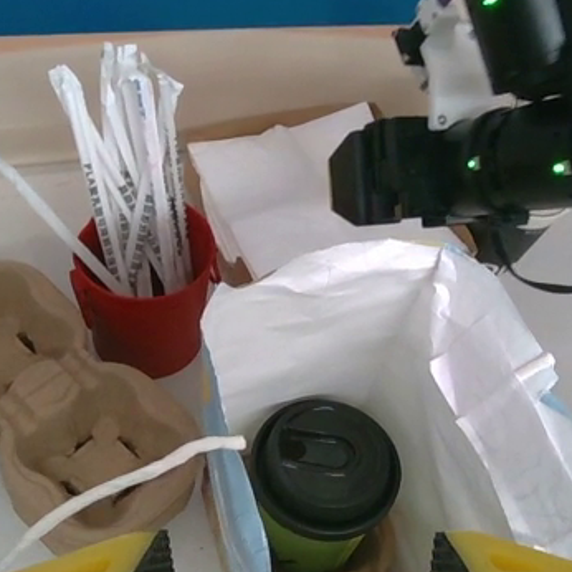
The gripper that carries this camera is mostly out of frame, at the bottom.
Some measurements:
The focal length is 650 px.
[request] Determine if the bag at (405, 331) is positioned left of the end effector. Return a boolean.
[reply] false
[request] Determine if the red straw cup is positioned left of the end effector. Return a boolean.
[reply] true
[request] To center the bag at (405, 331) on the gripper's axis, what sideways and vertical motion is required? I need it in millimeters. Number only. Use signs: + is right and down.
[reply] 57, 79
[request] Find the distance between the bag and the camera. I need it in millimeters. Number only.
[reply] 338
